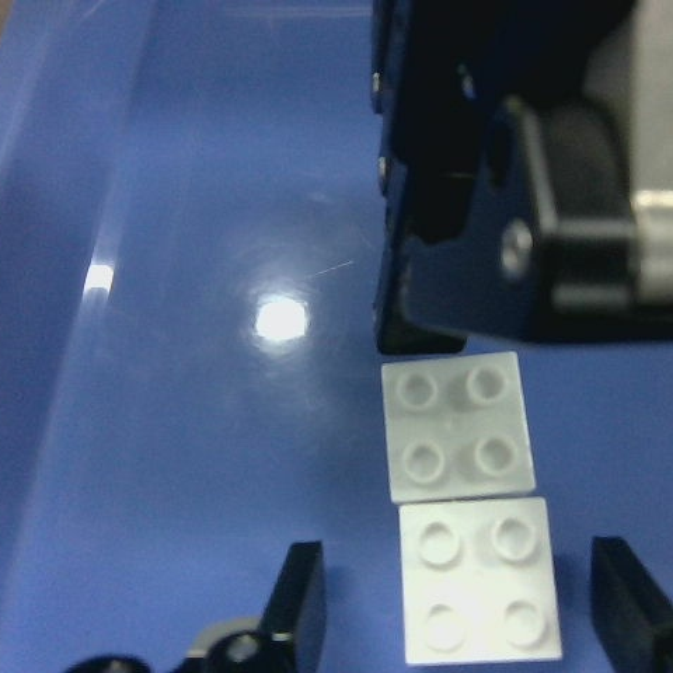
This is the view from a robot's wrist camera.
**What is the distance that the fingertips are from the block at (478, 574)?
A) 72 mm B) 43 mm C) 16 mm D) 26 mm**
D

